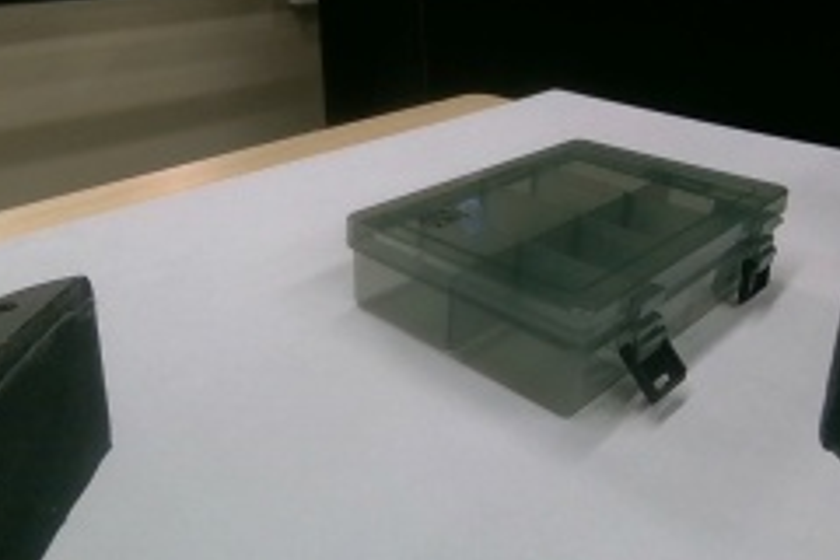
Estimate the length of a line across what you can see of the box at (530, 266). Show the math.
Physical size ≈ 17.4 cm
Endpoints: (346, 224), (708, 308)
Size in the image = √((708 - 346)² + (308 - 224)²) = 372 px
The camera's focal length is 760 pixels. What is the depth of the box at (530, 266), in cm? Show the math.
Depth = focal length × physical size / size in the image = 760 × 17.4 / 372 = 35.5 cm
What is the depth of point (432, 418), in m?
0.297
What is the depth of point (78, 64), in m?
1.598
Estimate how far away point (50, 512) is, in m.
0.077
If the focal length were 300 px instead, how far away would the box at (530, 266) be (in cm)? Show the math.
Depth = focal length × physical size / size in the image = 300 × 17.4 / 372 = 14.0 cm
